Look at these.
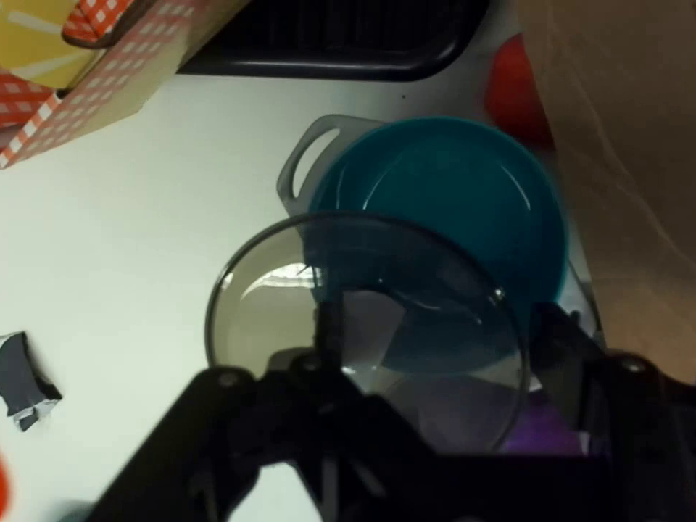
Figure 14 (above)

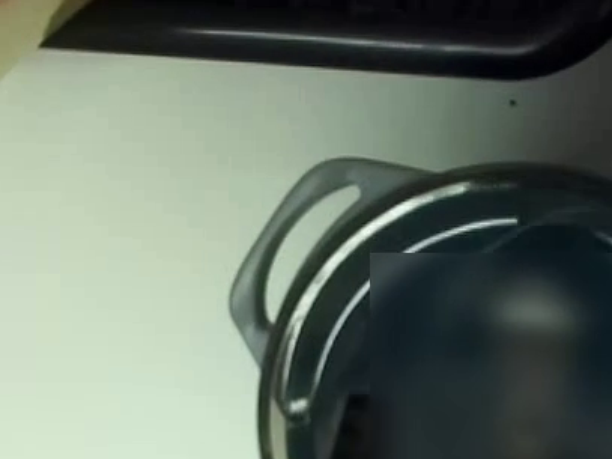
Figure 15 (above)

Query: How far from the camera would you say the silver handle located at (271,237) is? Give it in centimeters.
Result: About 23.7 centimeters
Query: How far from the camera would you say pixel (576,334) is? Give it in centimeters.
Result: About 20.1 centimeters
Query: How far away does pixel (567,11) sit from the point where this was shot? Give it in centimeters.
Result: About 26.4 centimeters
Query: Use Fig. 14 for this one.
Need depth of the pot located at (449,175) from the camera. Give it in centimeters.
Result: About 28.8 centimeters
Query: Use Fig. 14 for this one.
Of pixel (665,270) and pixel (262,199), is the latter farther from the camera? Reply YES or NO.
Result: YES
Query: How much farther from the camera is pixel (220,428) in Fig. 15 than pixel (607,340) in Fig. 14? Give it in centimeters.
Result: 12.3 centimeters
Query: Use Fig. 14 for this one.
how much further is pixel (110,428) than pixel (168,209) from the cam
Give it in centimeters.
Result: About 5.5 centimeters
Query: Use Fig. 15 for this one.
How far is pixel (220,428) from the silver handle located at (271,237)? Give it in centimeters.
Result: About 11.2 centimeters
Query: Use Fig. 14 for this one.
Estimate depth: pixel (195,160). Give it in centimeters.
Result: About 33.2 centimeters
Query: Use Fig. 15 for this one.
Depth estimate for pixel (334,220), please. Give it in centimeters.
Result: About 23.8 centimeters
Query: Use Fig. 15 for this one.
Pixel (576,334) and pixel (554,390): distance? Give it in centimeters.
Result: About 1.1 centimeters
